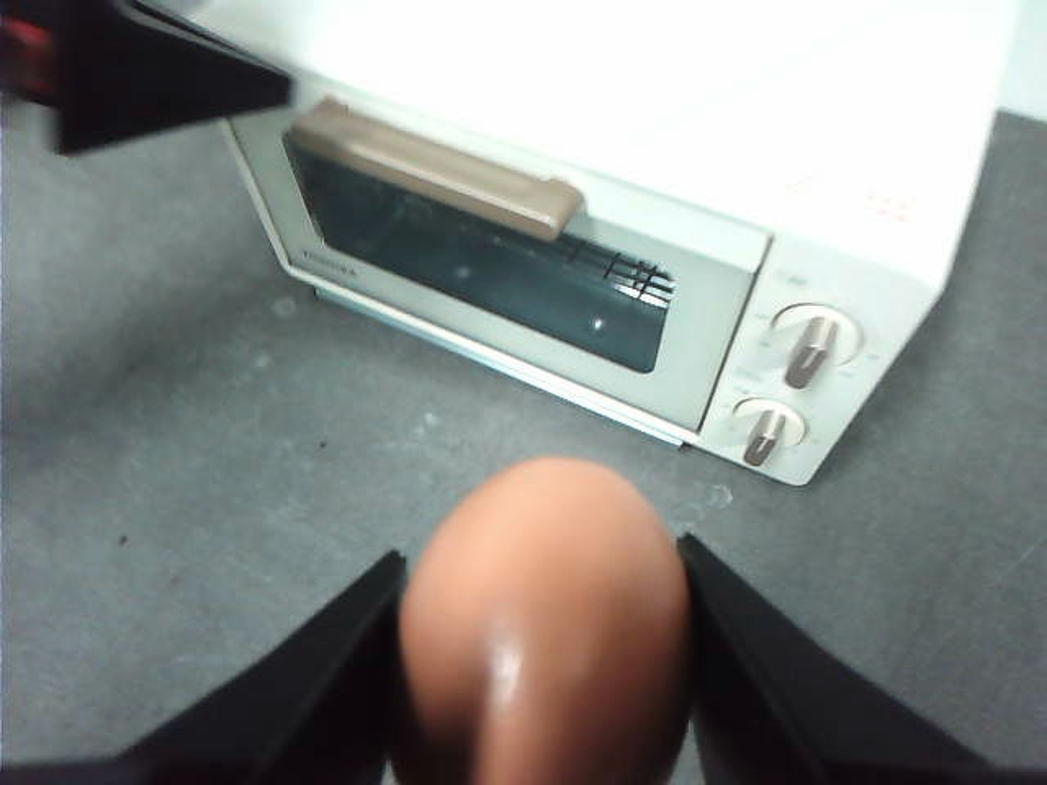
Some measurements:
Suppose the image is rotated 180 degrees. Which of the handle or the egg @ (547,604) would end up nearer the bottom edge? Format: JSON -> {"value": "the handle"}
A shout from the camera bounces off each object. Which of the egg @ (547,604) or the handle sends its echo back slower? Format: JSON -> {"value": "the handle"}
